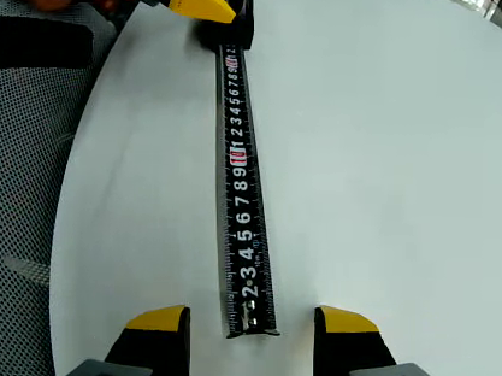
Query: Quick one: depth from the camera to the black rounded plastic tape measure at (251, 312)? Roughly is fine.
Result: Looks like 0.11 m.
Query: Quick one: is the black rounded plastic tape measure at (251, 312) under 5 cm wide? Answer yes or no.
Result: yes
